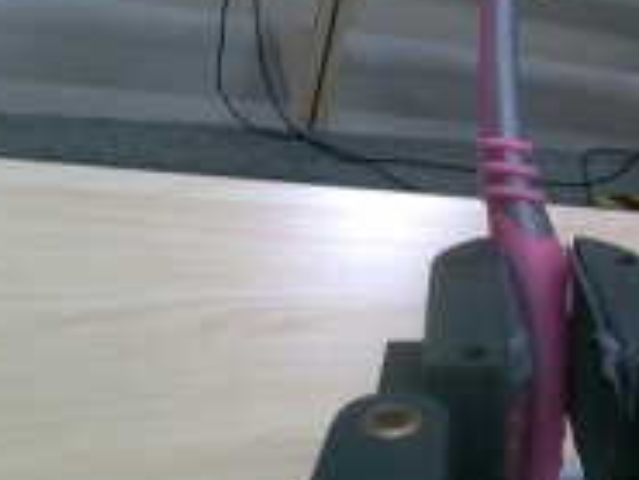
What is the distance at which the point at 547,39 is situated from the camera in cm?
157.8

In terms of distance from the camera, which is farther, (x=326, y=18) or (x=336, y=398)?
(x=326, y=18)

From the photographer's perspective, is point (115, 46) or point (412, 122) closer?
point (115, 46)

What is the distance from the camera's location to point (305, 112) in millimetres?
1607

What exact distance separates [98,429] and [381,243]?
0.597 feet

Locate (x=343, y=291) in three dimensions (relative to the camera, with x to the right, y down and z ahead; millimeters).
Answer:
(14, 27, 396)

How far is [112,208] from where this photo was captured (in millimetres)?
413

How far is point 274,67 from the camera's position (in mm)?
1525

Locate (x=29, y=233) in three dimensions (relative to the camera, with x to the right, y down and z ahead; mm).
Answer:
(-135, -3, 389)

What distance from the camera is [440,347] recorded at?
0.078 m

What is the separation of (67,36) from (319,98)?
0.496 meters

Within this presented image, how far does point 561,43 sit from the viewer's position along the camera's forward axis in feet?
5.216

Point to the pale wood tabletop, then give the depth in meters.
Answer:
(43, 291), 0.364 meters

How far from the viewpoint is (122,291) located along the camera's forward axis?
0.372m

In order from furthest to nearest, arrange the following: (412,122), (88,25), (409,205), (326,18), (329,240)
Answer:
(412,122) > (88,25) > (326,18) > (409,205) > (329,240)

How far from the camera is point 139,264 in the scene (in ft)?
1.266

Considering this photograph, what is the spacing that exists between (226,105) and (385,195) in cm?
117.5

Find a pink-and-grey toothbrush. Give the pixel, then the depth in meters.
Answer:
[512,188], 0.101 meters

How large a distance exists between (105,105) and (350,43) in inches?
20.19
